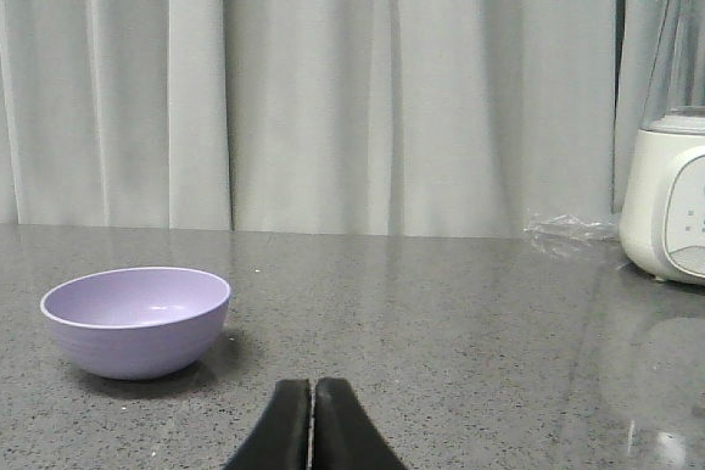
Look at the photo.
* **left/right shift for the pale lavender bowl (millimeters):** left by 122
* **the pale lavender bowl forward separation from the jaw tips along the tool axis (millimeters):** 248
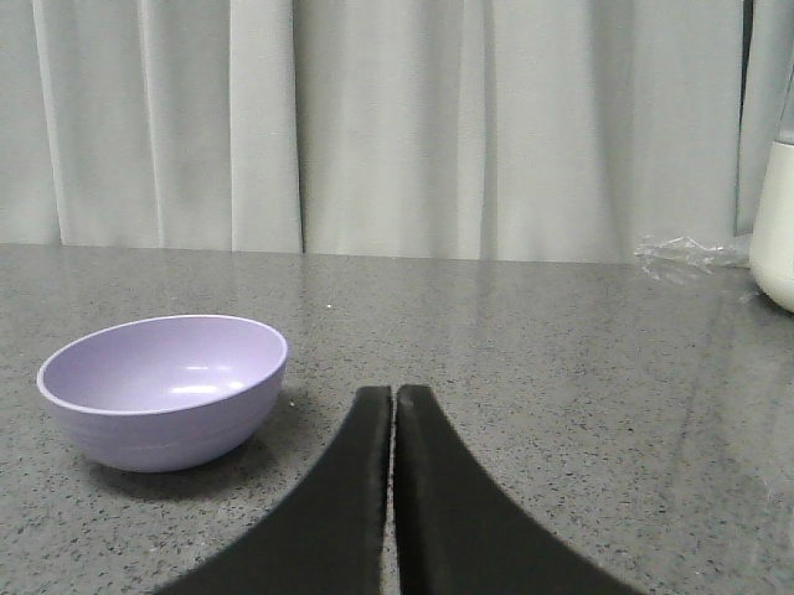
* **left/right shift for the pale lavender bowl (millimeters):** left by 146
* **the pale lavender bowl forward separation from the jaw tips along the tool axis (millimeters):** 246
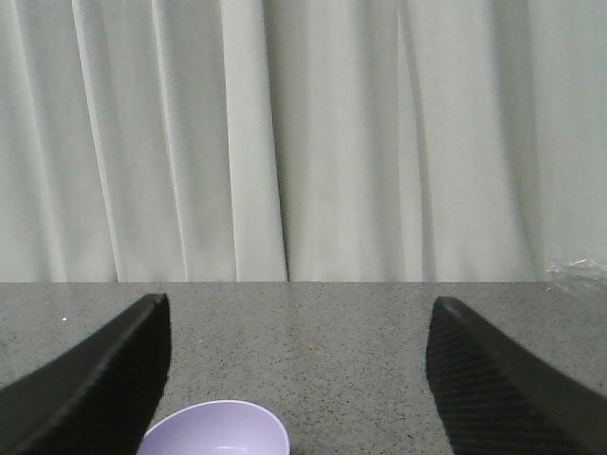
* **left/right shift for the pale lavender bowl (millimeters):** left by 69
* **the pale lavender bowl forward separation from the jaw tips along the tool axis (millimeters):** 242
